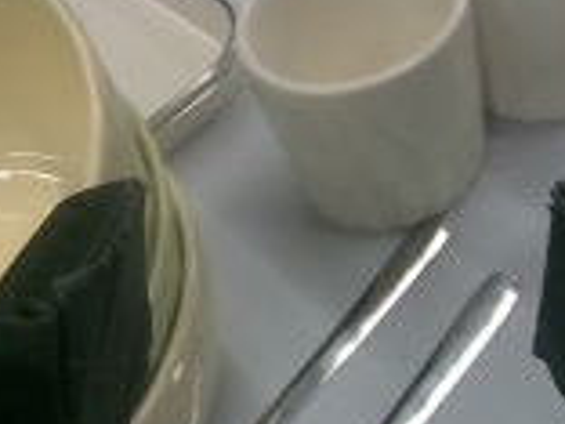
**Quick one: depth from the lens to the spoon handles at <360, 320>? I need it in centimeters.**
about 23.0 centimeters

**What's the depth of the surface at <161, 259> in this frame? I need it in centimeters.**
about 16.4 centimeters

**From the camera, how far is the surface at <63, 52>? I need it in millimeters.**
about 173 millimeters

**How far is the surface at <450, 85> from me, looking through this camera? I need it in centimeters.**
about 20.2 centimeters

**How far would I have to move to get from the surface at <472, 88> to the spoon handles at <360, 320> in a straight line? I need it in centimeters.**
about 7.3 centimeters

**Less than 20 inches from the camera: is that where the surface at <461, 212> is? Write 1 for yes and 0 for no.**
1

